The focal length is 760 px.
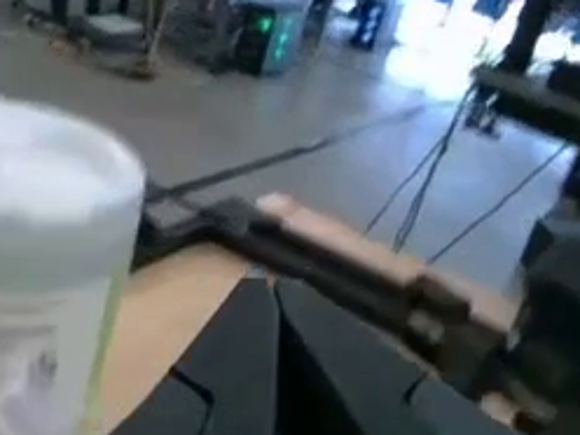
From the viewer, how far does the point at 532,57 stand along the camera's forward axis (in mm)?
1214

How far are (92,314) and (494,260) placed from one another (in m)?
3.016

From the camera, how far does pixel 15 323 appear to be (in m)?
0.243

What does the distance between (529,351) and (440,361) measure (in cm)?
6.9

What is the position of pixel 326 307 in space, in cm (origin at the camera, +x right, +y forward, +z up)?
(0.4, 9.6, -1.1)

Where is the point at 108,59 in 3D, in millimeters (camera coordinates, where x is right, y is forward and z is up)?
(-1018, 4097, 881)

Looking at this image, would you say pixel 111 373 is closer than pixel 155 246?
Yes

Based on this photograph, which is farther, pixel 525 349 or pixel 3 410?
pixel 525 349

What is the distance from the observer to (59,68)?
3.820 metres

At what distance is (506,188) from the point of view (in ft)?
13.395

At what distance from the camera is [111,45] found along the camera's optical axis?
13.741 feet

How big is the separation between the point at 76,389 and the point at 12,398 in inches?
1.01

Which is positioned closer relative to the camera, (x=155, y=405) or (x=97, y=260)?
(x=155, y=405)

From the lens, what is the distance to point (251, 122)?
382.6 cm

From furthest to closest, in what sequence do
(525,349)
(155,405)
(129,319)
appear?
(525,349) → (129,319) → (155,405)

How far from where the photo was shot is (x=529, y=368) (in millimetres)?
628

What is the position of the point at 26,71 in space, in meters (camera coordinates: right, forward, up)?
(-1.324, 3.636, 0.733)

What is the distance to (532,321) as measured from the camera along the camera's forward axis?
0.635m

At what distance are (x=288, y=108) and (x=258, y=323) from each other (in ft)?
13.753

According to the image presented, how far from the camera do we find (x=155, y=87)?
395.8 cm

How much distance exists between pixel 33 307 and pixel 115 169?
6.0 cm

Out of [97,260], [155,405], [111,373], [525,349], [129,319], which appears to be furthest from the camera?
[525,349]

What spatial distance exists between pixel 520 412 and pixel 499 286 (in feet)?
7.912
